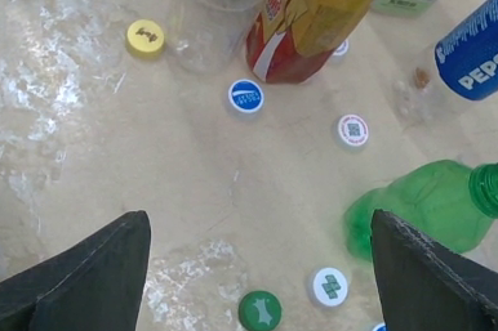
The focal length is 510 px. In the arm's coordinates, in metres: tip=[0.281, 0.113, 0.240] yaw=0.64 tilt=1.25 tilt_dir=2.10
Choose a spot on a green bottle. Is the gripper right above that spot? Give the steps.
Green bottle: pixel (450, 200)
Spot straight below the gripper: (158, 294)
Gap right in the picture ≈ 0.152 m
Gap up in the picture ≈ 0.048 m
Picture right, in the arm's axes = (cos(yaw), sin(yaw)) = (cos(0.64), sin(0.64)) = (0.802, 0.597)
Picture up, in the arm's axes = (-sin(yaw), cos(yaw)) = (-0.597, 0.802)
Move = gap right × picture right + gap up × picture up = 0.152 × (0.802, 0.597) + 0.048 × (-0.597, 0.802) = (0.093, 0.129) m
Goal = tip + move = (0.281, 0.113) + (0.093, 0.129) = (0.374, 0.242) m
Distance to move = √(0.093² + 0.129²) = 0.159 m
Lined up (within 0.02 m)? 0.159 ≥ 0.02, so no
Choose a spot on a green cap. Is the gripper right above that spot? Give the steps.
Green cap: pixel (261, 312)
Spot straight below the gripper: (158, 294)
Gap right in the picture ≈ 0.070 m
Gap up in the picture ≈ -0.011 m
Picture right, in the arm's axes = (cos(yaw), sin(yaw)) = (cos(0.64), sin(0.64)) = (0.802, 0.597)
Picture up, in the arm's axes = (-sin(yaw), cos(yaw)) = (-0.597, 0.802)
Move = gap right × picture right + gap up × picture up = 0.070 × (0.802, 0.597) + (-0.011) × (-0.597, 0.802) = (0.063, 0.033) m
Goal = tip + move = (0.281, 0.113) + (0.063, 0.033) = (0.344, 0.146) m
Distance to move = √(0.063² + 0.033²) = 0.071 m
Lined up (within 0.02 m)? 0.071 ≥ 0.02, so no
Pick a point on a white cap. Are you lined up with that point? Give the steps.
White cap: pixel (327, 283)
Spot straight below the gripper: (158, 294)
Gap right in the picture ≈ 0.122 m
Gap up in the picture ≈ 0.010 m
Picture right, in the arm's axes = (cos(yaw), sin(yaw)) = (cos(0.64), sin(0.64)) = (0.802, 0.597)
Picture up, in the arm's axes = (-sin(yaw), cos(yaw)) = (-0.597, 0.802)
Move = gap right × picture right + gap up × picture up = 0.122 × (0.802, 0.597) + 0.010 × (-0.597, 0.802) = (0.092, 0.081) m
Goal = tip + move = (0.281, 0.113) + (0.092, 0.081) = (0.373, 0.194) m
Distance to move = √(0.092² + 0.081²) = 0.123 m
Lined up (within 0.02 m)? 0.123 ≥ 0.02, so no
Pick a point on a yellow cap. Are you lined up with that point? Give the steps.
Yellow cap: pixel (146, 39)
Spot straight below the gripper: (158, 294)
Gap right in the picture ≈ -0.026 m
Gap up in the picture ≈ 0.189 m
Picture right, in the arm's axes = (cos(yaw), sin(yaw)) = (cos(0.64), sin(0.64)) = (0.802, 0.597)
Picture up, in the arm's axes = (-sin(yaw), cos(yaw)) = (-0.597, 0.802)
Move = gap right × picture right + gap up × picture up = -0.026 × (0.802, 0.597) + 0.189 × (-0.597, 0.802) = (-0.134, 0.136) m
Goal = tip + move = (0.281, 0.113) + (-0.134, 0.136) = (0.147, 0.249) m
Distance to move = √((-0.134)² + 0.136²) = 0.191 m
Lined up (within 0.02 m)? 0.191 ≥ 0.02, so no
